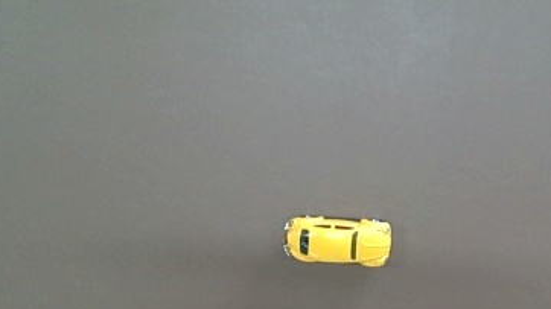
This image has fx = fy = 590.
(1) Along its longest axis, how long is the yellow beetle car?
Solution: 106 millimetres
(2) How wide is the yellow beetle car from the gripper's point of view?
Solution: 45 millimetres
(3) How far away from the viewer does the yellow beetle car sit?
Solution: 588 millimetres
